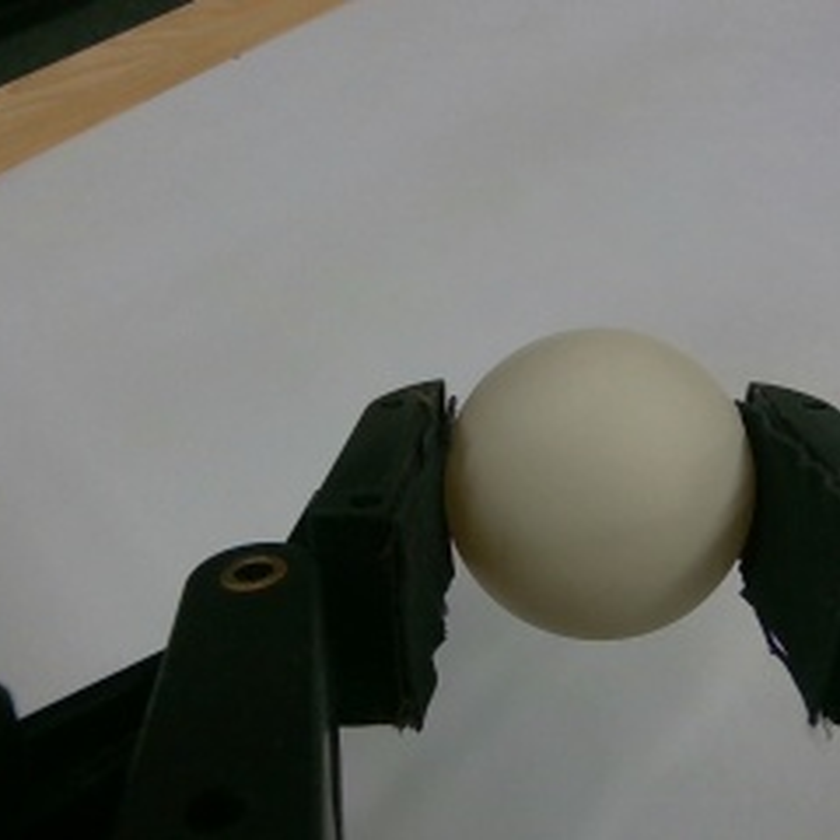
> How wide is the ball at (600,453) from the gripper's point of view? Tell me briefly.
To fit around the ball at (600,453), the fingers should spread 3.3 cm.
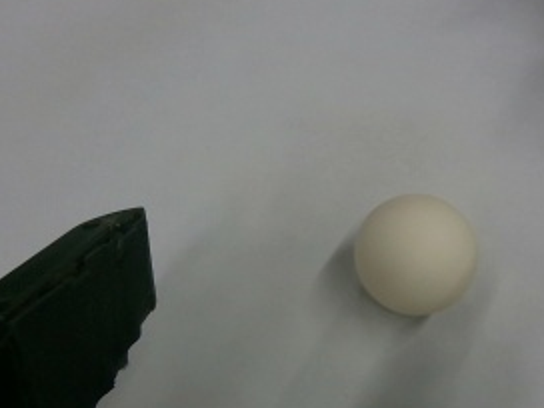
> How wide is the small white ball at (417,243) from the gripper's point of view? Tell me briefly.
To fit around the small white ball at (417,243), the fingers should spread 3.7 cm.
